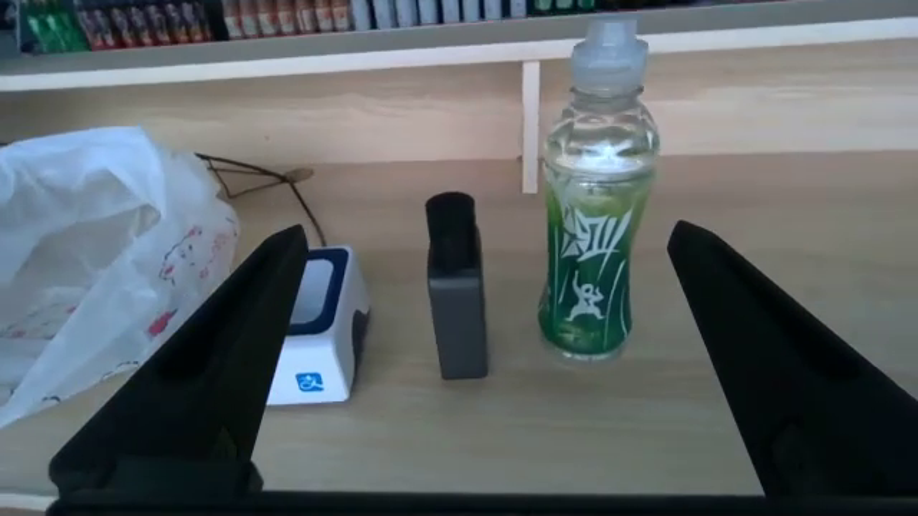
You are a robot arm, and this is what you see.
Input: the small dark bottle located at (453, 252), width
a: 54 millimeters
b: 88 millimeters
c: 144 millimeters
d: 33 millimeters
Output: d: 33 millimeters
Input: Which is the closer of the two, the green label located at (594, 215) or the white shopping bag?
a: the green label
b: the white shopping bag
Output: a: the green label
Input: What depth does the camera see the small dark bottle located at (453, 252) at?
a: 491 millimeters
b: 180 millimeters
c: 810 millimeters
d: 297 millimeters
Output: d: 297 millimeters
